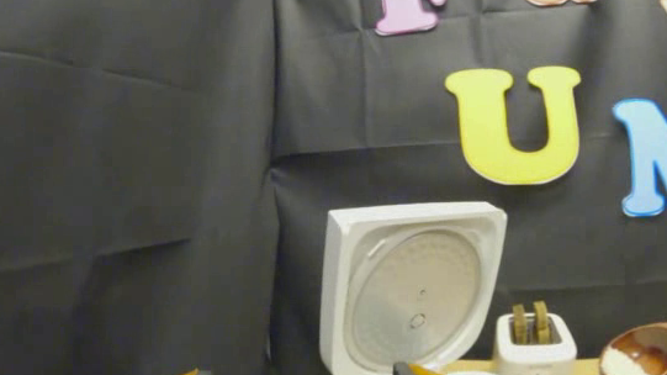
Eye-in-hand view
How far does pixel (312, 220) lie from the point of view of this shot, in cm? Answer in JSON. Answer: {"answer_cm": 114.2}
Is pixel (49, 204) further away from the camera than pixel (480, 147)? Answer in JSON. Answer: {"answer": false}
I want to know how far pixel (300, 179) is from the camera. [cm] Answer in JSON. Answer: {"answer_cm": 117.3}
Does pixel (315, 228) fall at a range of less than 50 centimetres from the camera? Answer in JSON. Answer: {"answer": false}
